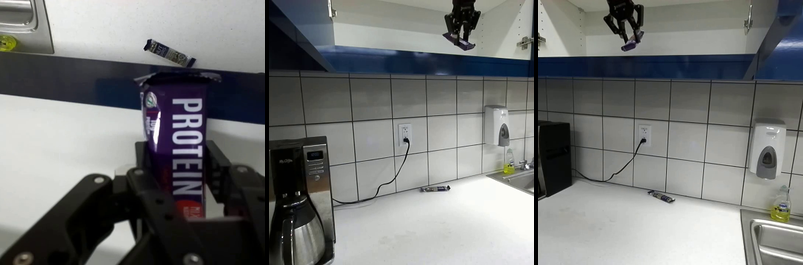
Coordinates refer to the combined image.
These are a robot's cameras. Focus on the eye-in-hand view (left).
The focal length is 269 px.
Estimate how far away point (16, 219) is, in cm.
36.5
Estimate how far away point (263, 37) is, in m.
0.764
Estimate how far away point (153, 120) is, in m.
0.148
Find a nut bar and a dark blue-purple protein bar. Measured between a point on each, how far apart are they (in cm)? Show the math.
Nut bar: pixel (169, 52), depth ≈ 84.6 cm
Dark blue-purple protein bar: pixel (176, 121), depth ≈ 14.6 cm
Difference in the image plane ≈ 26.1 cm
Depth difference = 84.6 − 14.6 = 70.0 cm
Distance = √(difference in the image plane² + depth difference²) = √(26.1² + 70.0²) = 74.7 cm
